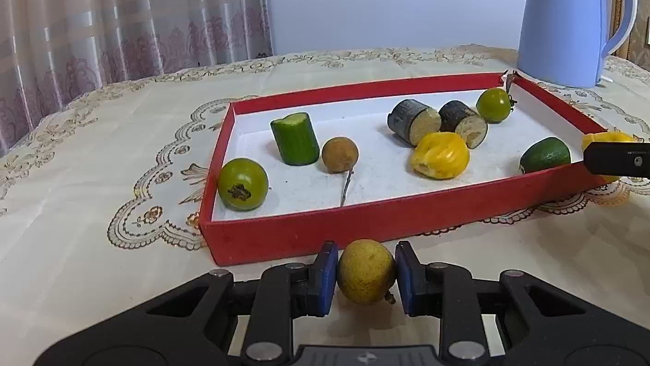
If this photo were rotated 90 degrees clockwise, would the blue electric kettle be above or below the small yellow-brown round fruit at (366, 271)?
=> below
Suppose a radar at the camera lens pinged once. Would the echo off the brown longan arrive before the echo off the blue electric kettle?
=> yes
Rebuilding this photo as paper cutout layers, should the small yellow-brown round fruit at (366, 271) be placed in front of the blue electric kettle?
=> yes
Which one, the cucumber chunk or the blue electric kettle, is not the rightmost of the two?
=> the cucumber chunk
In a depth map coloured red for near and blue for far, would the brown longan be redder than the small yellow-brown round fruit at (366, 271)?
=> no
